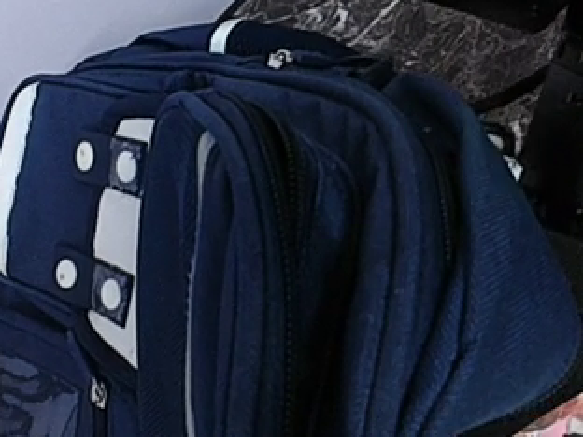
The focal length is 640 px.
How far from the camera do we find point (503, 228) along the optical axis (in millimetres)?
98

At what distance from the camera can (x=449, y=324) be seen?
9.2 cm

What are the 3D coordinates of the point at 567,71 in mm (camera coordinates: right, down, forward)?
(91, -48, 195)

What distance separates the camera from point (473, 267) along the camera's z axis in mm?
94

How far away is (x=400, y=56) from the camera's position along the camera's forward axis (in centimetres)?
44.7

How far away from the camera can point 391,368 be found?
0.087m

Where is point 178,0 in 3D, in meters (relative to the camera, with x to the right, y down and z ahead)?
(-0.102, -0.190, 0.539)

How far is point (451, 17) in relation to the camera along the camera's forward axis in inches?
17.39

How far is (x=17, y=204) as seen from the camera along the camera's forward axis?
1.075 ft

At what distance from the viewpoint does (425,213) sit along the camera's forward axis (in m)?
0.097

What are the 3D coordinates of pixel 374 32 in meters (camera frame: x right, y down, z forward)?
(0.062, -0.140, 0.467)

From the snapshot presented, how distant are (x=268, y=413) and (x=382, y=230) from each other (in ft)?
0.116

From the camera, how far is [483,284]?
9.3cm
